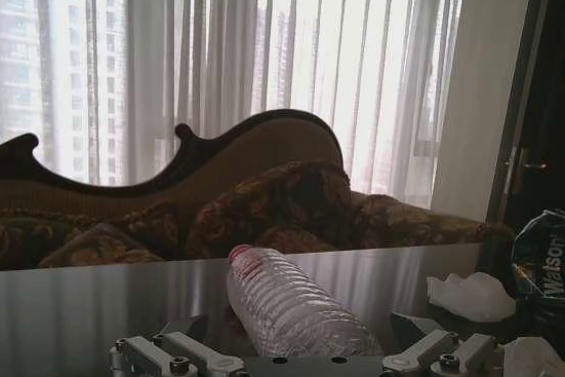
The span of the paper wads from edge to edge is 1.7 inches.
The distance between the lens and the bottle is 9.6 inches.
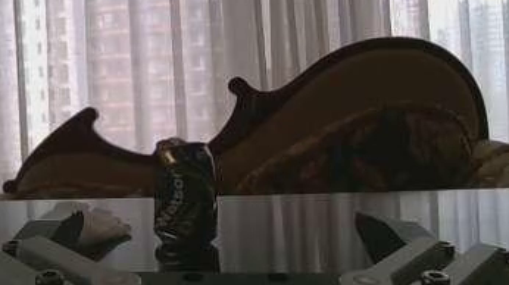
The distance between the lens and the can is 21.0 inches.
